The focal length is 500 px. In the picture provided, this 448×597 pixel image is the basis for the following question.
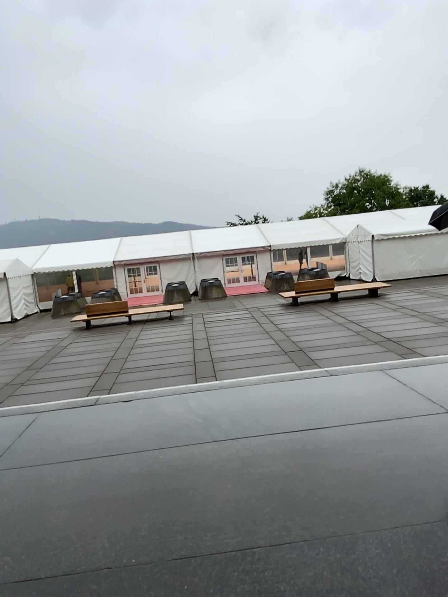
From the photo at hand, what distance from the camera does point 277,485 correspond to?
2.94m

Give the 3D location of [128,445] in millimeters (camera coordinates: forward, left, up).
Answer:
(3766, 733, -1129)

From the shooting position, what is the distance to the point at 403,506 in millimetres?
2574

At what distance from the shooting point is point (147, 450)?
365 cm

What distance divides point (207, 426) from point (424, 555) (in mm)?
2076

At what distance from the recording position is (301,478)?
2998 mm

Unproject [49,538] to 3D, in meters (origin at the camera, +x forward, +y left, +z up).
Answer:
(2.60, 0.92, -1.27)

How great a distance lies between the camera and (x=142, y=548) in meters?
2.45

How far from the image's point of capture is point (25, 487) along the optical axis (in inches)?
127

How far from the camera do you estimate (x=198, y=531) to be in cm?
254

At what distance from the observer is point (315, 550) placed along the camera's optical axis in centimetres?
228

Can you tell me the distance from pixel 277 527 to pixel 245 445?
1.06 metres

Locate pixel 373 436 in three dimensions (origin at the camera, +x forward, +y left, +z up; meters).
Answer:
(3.50, -1.05, -0.98)

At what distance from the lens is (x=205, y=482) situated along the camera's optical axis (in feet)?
10.0
